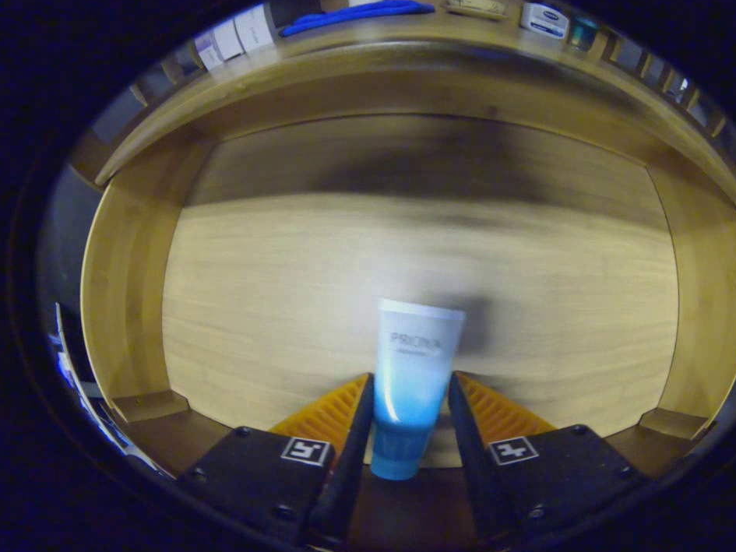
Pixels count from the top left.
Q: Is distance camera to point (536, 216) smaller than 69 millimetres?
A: no
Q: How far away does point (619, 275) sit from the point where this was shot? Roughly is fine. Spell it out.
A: one hundred sixteen millimetres
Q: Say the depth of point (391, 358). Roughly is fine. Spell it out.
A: one hundred eighteen millimetres
